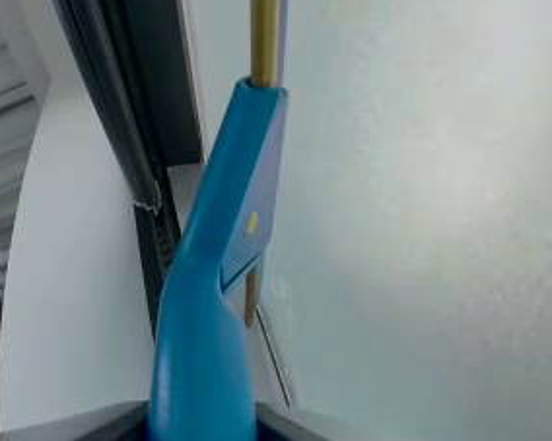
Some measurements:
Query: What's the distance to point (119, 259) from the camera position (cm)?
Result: Approx. 38.0 centimeters
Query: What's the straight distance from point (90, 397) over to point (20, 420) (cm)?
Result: Approx. 10.8 centimeters
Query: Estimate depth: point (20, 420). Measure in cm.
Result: Approx. 22.0 centimeters
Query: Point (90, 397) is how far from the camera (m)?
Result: Approx. 0.258 meters
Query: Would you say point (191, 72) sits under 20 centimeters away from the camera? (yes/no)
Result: No
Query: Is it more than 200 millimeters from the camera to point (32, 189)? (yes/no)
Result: Yes
